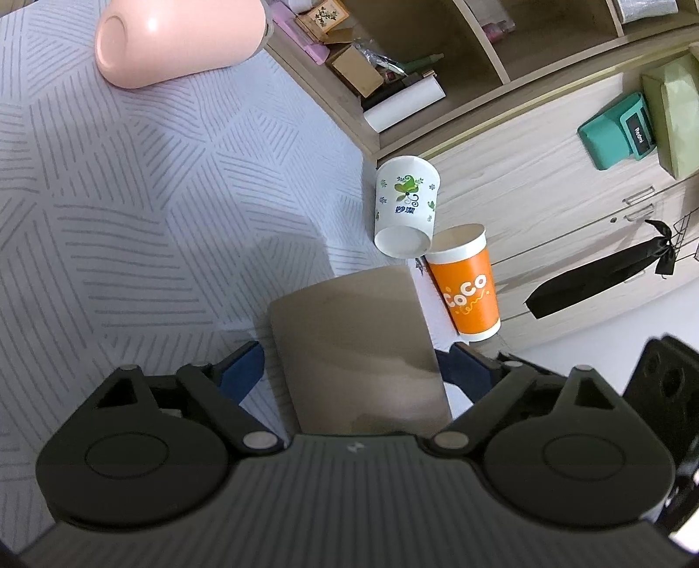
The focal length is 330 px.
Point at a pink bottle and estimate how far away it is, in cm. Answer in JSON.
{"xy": [147, 42], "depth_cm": 10.3}
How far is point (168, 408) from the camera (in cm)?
8.2
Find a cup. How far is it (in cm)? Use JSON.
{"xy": [406, 182], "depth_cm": 29.1}
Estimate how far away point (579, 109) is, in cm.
45.1
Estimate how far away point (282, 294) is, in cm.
18.7
